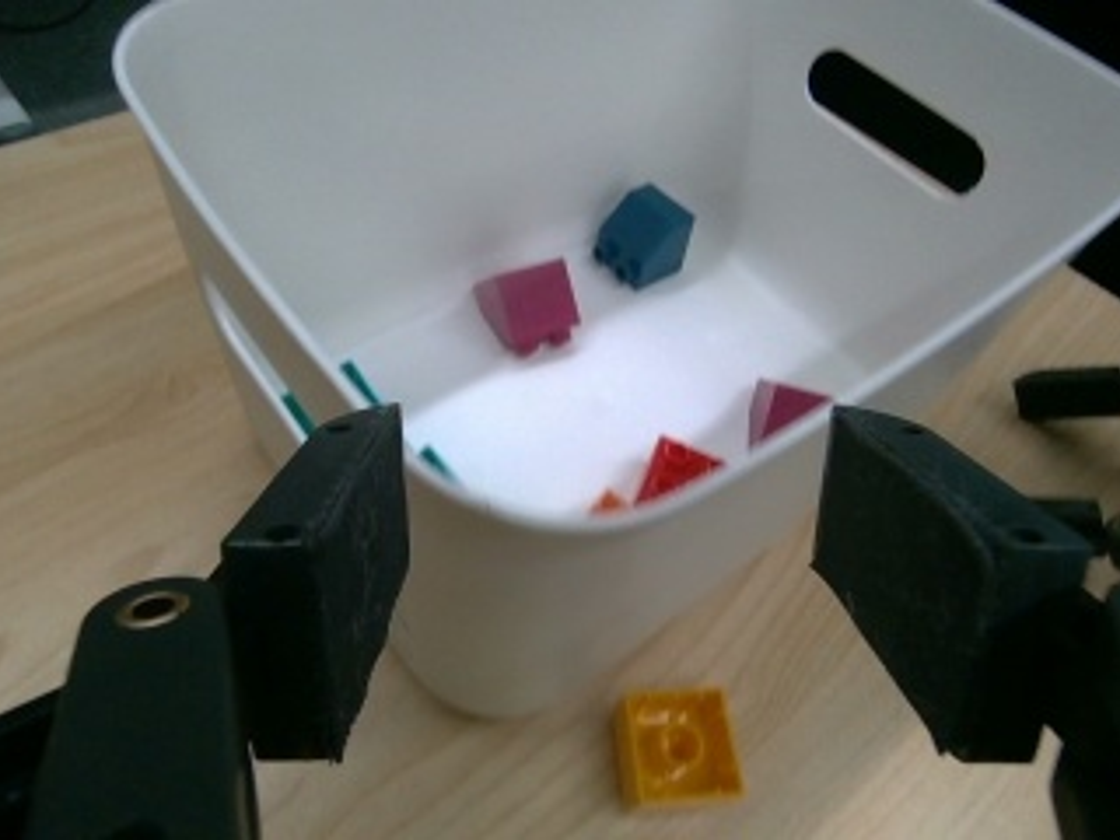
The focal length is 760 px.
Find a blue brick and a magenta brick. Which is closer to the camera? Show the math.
Blue brick: pixel (645, 236), depth ≈ 34.2 cm
Magenta brick: pixel (530, 306), depth ≈ 30.9 cm
Comparison: 30.9 < 34.2
Closer: magenta brick
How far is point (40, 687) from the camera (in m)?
0.229
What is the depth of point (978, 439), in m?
0.340
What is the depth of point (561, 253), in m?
0.356
